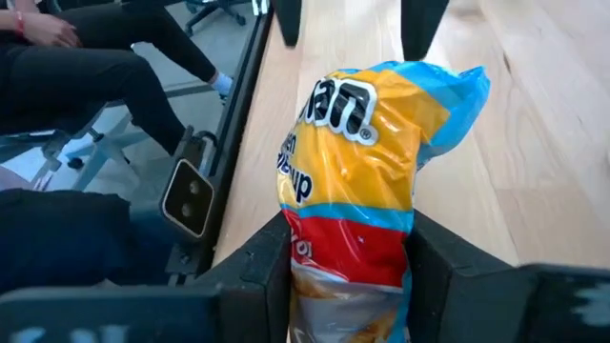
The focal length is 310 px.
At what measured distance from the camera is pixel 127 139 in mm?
1478

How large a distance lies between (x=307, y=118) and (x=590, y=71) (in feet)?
0.88

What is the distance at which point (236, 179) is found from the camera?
0.845 ft

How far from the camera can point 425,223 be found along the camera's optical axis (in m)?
0.09

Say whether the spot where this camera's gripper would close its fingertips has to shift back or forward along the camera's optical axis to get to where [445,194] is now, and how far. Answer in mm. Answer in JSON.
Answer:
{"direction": "forward", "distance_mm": 91}

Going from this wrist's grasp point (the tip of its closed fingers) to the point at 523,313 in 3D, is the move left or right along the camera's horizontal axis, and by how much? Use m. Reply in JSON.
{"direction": "right", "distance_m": 0.021}

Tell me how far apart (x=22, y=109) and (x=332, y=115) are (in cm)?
118.4

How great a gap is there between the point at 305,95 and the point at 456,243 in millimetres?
246

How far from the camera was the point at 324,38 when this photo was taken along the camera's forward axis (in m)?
0.36

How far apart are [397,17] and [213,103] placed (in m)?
1.45

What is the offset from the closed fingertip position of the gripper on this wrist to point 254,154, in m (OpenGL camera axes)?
(-0.054, 0.034, -0.161)

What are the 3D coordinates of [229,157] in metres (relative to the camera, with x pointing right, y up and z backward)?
(-0.065, 0.013, -0.270)

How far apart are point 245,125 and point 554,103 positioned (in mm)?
253

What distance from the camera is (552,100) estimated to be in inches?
8.91

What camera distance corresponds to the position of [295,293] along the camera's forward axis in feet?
0.28

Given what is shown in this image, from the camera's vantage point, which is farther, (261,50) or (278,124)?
(261,50)

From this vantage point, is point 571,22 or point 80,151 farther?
point 80,151

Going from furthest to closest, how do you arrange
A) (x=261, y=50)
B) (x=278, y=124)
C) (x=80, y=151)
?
(x=80, y=151) > (x=261, y=50) > (x=278, y=124)

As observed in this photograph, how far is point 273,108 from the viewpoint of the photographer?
30.4 cm

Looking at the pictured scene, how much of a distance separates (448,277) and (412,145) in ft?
0.11

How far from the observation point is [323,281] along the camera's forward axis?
0.08 m

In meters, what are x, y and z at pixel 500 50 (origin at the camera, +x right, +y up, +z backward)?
(0.175, 0.109, -0.272)

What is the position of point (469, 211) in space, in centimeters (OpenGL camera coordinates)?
(10.2, -2.4, -19.0)

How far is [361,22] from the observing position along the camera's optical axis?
0.36 metres

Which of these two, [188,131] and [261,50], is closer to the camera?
[188,131]

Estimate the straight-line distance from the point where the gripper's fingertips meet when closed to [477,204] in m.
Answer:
0.13

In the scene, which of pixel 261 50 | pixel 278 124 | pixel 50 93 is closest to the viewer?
pixel 278 124
